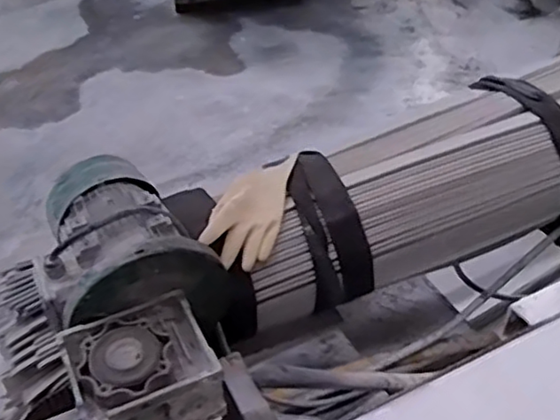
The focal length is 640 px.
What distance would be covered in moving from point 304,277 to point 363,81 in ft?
4.548

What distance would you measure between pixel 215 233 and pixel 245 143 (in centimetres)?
105.9

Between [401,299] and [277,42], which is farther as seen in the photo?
[277,42]

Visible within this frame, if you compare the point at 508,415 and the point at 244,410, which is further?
the point at 244,410

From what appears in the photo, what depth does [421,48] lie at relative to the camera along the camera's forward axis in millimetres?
2241

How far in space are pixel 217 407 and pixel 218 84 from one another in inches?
62.48

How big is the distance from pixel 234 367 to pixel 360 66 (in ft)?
5.421

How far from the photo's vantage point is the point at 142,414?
60.7 centimetres

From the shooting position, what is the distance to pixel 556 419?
636 mm

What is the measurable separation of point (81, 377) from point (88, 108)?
1.405 metres

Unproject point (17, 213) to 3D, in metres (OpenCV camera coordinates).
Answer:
(-0.699, 0.010, 1.678)

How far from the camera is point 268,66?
218.0cm

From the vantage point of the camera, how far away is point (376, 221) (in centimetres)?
94.6

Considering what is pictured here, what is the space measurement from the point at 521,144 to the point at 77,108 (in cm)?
134.8

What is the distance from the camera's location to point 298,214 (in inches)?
36.84

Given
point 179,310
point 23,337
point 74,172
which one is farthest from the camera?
point 23,337

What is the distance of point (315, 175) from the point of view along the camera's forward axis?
97.5 cm

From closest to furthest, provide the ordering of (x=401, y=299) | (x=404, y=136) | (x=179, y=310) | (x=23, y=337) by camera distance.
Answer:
(x=179, y=310) < (x=23, y=337) < (x=404, y=136) < (x=401, y=299)

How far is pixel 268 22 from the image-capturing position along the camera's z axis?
235.4 cm

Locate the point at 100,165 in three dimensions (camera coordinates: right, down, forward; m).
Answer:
(-0.223, -0.056, 0.791)

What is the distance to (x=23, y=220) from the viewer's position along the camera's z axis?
167.0 cm

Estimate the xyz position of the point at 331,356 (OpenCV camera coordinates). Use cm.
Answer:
(8.0, 22.7, 99.9)

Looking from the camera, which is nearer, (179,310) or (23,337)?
(179,310)
